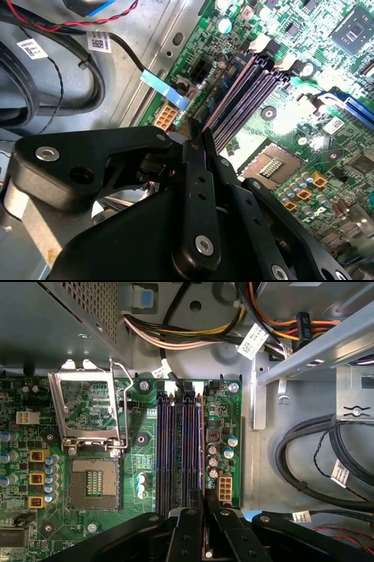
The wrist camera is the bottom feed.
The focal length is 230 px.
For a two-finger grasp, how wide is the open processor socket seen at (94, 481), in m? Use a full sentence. The physical width of the open processor socket seen at (94, 481) comes out to 0.040 m.
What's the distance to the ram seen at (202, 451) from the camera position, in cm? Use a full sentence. From where the picture was taken, the ram seen at (202, 451) is about 18.0 cm away.
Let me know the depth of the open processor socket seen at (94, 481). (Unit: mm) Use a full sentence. Along the camera's viewing axis, the open processor socket seen at (94, 481) is 187 mm out.
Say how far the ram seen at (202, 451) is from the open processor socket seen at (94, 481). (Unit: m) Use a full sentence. A straight line from the ram seen at (202, 451) to the open processor socket seen at (94, 481) would be 0.092 m long.
